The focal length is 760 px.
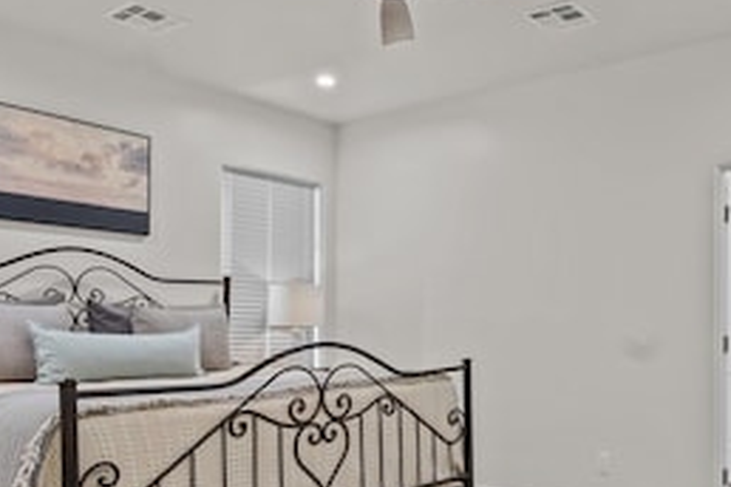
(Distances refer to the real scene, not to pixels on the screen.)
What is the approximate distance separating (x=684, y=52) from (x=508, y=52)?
3.30ft

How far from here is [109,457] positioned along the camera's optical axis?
2.45 m

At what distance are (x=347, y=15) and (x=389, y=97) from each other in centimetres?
139

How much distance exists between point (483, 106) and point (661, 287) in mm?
1797

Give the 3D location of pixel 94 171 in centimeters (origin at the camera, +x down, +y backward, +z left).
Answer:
(-38, -486, 150)

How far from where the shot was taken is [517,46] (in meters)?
4.39

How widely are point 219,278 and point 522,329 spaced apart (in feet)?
6.75

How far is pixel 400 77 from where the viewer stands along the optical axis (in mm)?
5059

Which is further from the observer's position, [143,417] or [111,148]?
[111,148]

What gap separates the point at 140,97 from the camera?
5.13m

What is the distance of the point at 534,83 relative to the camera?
491 centimetres

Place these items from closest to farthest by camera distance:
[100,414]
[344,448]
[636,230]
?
1. [100,414]
2. [344,448]
3. [636,230]

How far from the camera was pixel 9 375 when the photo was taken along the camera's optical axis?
3.80m

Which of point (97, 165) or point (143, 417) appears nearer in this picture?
point (143, 417)

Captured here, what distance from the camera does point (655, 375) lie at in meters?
4.12

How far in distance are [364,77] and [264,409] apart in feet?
9.11

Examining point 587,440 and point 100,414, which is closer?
point 100,414

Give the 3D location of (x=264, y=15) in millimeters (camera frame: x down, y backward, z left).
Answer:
(-1130, -4208, 455)

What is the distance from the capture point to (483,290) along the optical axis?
5077 mm

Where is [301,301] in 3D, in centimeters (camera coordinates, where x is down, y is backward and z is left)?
(42, -525, 38)

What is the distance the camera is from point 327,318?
19.9ft

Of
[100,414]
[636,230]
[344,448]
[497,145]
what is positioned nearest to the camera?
[100,414]

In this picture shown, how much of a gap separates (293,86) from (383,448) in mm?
2793
